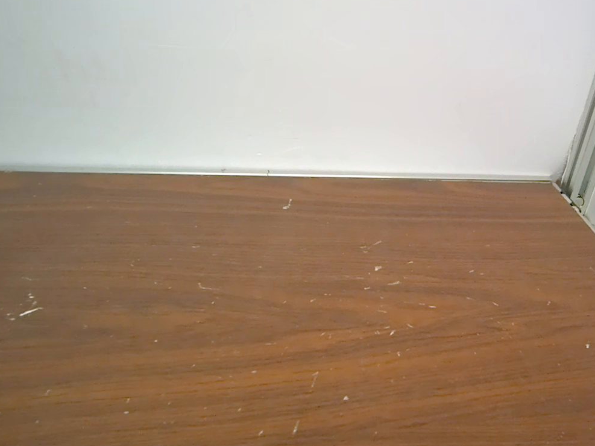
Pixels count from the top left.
Input: From the camera's point of view, is the surface at column 508, row 15 or the surface at column 88, row 153 farther away?
Output: surface at column 88, row 153
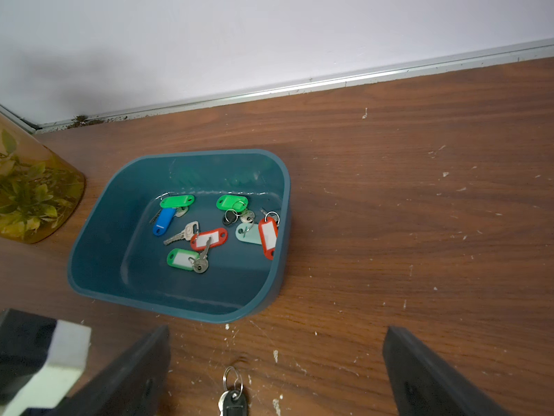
Input: From the camera's point of view, is the surface at column 248, row 75 or the surface at column 351, row 215 farther away?
Output: surface at column 248, row 75
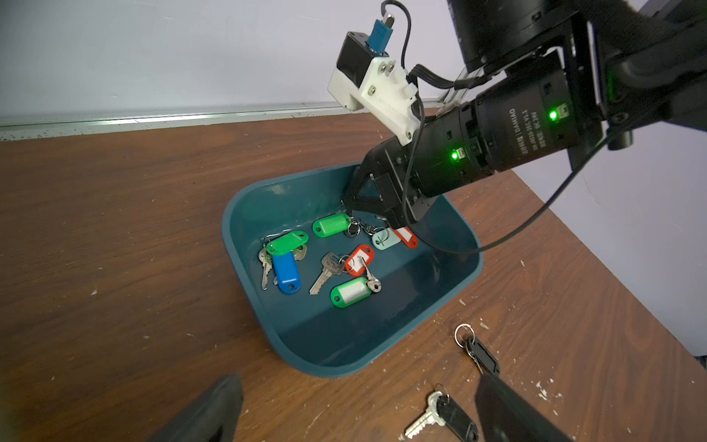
Input: From the camera's point of view, is the surface at column 607, row 305 or the surface at column 148, row 60 farther away?
Output: surface at column 607, row 305
